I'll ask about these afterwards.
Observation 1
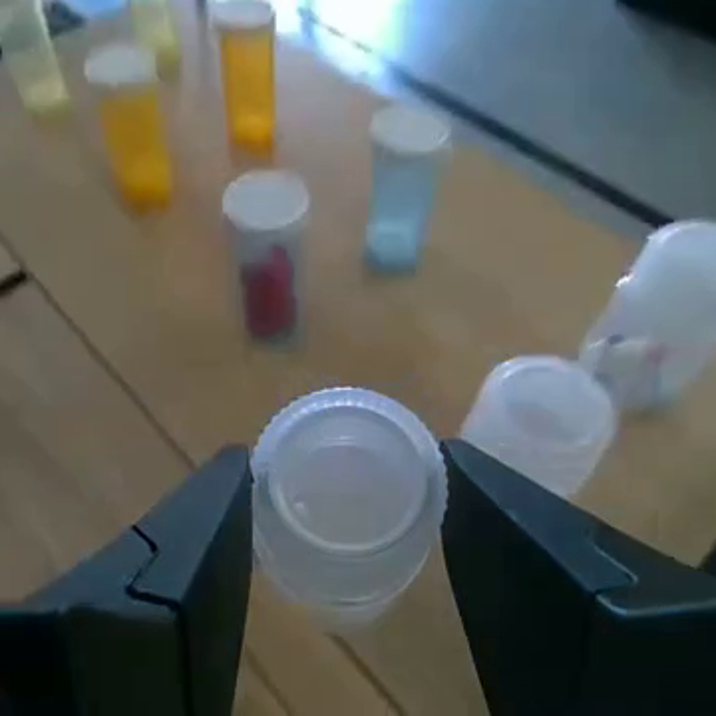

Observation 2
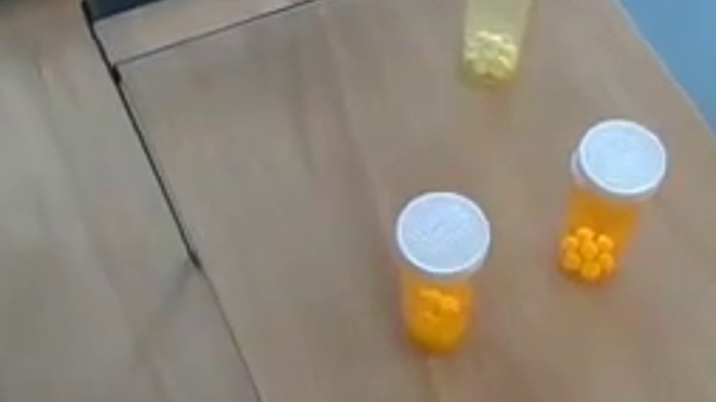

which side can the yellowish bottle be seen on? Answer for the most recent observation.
right
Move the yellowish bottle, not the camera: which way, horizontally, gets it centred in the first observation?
right
